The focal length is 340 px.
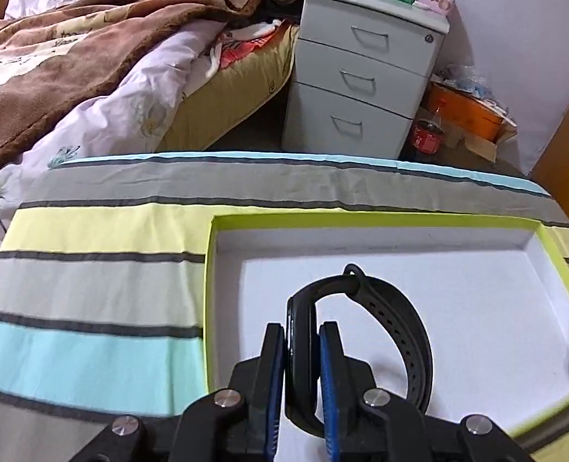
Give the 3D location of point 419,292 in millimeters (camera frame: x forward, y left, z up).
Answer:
(211, -91, -41)

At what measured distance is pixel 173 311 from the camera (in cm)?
18.3

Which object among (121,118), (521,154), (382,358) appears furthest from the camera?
(521,154)

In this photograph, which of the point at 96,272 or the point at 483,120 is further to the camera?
the point at 483,120

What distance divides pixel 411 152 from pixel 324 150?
11.76 inches

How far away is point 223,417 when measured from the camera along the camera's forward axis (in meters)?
0.071

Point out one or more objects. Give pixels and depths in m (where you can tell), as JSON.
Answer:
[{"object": "striped cloth", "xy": [87, 351], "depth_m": 0.158}, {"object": "green-rimmed box", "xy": [545, 233], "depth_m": 0.231}, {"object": "black watch band", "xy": [412, 338]}, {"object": "bed", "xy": [32, 61]}]

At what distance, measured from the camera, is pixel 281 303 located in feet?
0.637

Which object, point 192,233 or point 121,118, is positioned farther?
point 121,118

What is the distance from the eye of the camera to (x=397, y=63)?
0.793m

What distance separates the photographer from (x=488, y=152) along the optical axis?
100.4cm

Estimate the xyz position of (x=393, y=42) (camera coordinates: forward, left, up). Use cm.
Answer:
(75.8, -28.1, 50.5)

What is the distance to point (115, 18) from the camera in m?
0.706

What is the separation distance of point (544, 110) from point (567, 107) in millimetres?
114

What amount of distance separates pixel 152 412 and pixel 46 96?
554 mm

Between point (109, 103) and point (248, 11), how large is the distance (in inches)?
23.01

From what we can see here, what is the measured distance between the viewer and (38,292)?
176 mm

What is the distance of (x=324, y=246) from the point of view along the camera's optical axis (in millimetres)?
222
